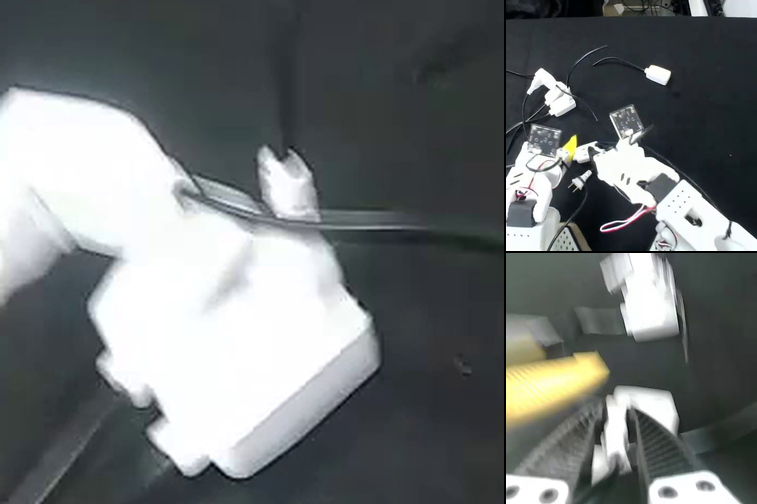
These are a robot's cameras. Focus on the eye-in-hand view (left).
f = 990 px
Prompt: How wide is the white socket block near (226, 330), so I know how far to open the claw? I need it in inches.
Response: 2.4 in.

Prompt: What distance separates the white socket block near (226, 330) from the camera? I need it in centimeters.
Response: 23.7 cm.

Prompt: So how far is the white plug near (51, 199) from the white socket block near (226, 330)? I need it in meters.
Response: 0.055 m.

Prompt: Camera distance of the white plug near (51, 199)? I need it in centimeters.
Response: 24.4 cm.

